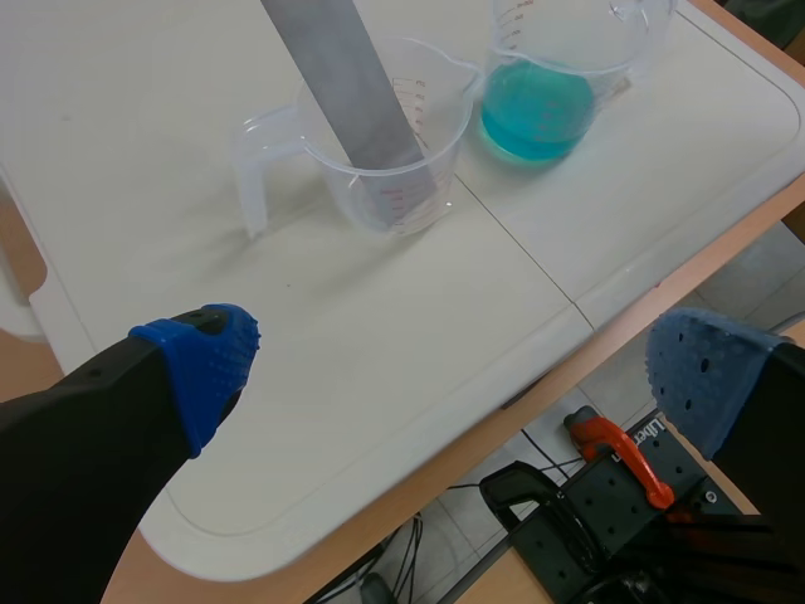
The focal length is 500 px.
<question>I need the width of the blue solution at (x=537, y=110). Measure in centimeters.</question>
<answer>7.3 cm</answer>
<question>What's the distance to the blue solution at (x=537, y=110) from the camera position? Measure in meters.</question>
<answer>0.311 m</answer>
